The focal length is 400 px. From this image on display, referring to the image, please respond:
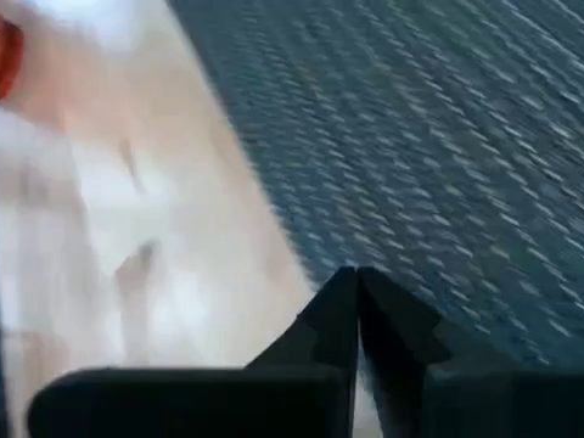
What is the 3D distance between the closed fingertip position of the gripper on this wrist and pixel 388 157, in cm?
3.8

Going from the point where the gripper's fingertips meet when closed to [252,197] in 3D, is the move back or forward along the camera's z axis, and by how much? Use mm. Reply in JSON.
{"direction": "forward", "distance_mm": 37}

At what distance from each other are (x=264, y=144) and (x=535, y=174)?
0.293ft

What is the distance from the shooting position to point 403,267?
0.349 feet

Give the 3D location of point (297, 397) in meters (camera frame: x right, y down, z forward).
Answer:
(0.001, 0.015, 0.033)

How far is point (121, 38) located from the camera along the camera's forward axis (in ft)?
0.743

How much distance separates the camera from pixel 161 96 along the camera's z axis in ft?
0.628

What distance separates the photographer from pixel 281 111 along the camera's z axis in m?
0.143

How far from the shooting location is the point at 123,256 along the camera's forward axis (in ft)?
0.609

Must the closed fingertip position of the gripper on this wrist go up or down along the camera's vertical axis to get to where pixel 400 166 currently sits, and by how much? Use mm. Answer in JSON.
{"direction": "up", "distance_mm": 34}

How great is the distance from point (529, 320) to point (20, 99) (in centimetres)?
34.6

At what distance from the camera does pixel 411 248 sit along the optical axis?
0.106 meters

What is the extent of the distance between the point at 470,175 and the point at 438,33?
0.045m

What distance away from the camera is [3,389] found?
0.227 m

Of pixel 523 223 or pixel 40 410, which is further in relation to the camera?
pixel 523 223

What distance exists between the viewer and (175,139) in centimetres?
17.9

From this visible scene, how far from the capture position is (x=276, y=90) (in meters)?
0.147

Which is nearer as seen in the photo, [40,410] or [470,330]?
[40,410]

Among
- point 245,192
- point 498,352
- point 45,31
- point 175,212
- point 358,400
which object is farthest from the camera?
point 45,31

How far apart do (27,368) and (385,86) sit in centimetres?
22.8

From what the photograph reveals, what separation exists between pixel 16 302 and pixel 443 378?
260mm

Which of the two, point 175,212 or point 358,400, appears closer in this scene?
point 358,400

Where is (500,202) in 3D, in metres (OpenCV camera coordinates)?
(0.052, -0.004, 0.094)

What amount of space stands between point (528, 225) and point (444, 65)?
51 millimetres

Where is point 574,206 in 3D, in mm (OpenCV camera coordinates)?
(65, -3, 85)

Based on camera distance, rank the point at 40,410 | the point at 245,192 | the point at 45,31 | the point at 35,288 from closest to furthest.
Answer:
the point at 40,410 → the point at 245,192 → the point at 35,288 → the point at 45,31

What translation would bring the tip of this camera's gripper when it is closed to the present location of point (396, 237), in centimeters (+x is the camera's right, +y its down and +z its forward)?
(1.0, -1.3, 0.1)
